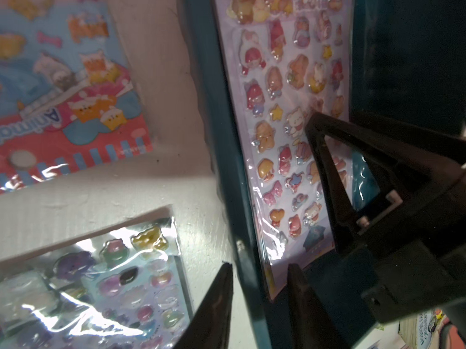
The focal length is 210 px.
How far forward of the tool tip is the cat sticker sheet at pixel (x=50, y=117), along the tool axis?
2.2 cm more.
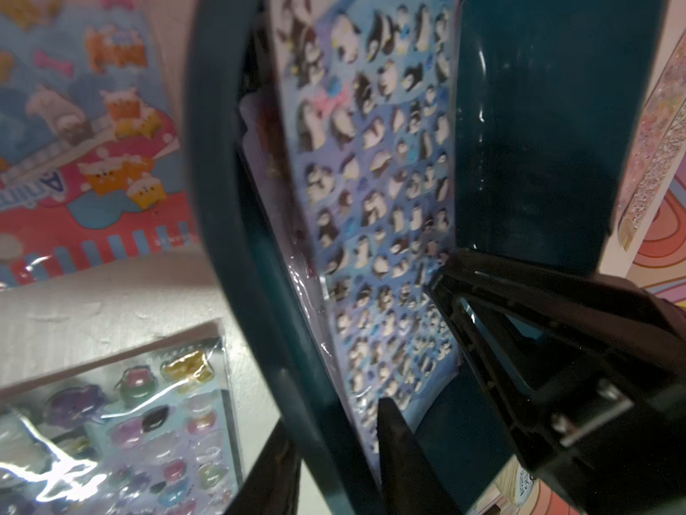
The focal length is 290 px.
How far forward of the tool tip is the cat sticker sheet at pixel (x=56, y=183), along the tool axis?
1.4 cm more.
